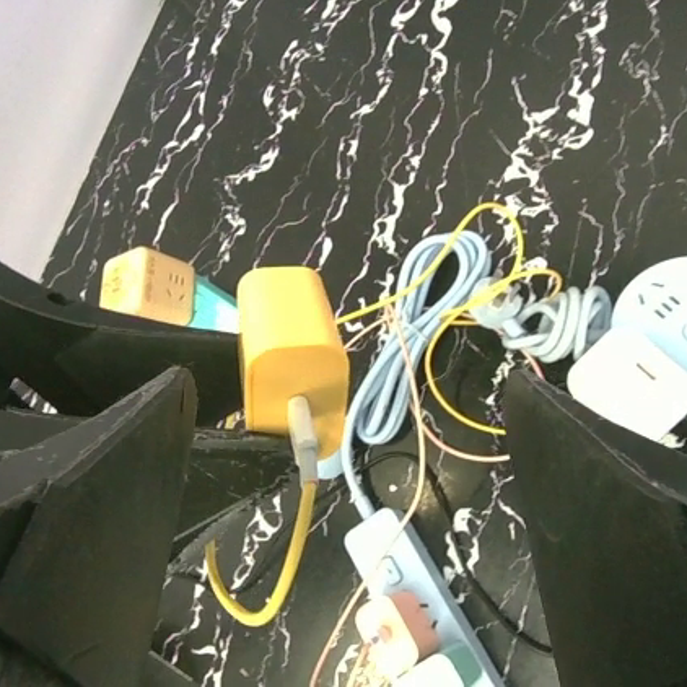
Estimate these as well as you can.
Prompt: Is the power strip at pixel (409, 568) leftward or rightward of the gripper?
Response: right

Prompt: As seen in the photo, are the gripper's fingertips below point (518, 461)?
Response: no

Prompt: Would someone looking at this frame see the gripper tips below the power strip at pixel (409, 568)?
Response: no

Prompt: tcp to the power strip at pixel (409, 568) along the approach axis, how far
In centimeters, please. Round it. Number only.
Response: 6

